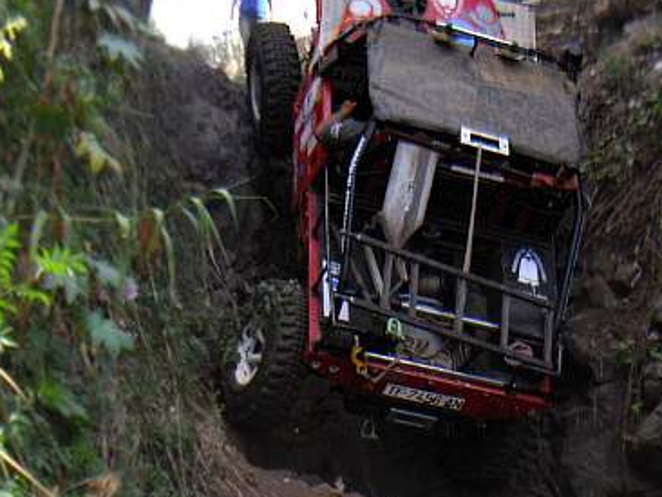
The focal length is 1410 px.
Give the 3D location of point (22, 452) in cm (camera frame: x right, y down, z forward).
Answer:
(-112, 74, 535)

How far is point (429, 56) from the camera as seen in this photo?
896 centimetres

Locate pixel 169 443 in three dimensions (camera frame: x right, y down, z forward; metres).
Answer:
(-0.73, 0.89, 6.63)

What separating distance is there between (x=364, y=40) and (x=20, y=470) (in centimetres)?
487

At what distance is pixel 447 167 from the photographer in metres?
8.65

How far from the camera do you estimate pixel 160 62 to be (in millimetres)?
8191

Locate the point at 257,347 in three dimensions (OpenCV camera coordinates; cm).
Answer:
(-45, 62, 900)

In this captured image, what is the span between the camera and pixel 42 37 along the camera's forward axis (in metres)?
6.06

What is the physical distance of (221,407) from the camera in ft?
29.8

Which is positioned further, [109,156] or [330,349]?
[330,349]

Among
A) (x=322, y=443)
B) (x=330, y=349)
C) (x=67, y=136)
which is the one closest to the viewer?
(x=67, y=136)

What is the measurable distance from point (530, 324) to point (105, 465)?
144 inches

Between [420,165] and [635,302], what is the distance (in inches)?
73.2

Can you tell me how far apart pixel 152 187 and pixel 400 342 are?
194 cm

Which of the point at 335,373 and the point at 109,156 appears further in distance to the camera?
the point at 335,373

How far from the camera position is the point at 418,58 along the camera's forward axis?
29.3 feet

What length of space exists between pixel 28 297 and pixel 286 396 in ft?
11.8

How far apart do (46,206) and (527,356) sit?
359 centimetres

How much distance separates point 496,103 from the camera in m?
8.85

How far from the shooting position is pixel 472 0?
1087 cm

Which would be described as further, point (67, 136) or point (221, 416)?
point (221, 416)

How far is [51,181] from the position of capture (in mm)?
5913

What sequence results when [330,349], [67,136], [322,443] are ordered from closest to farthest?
[67,136]
[330,349]
[322,443]
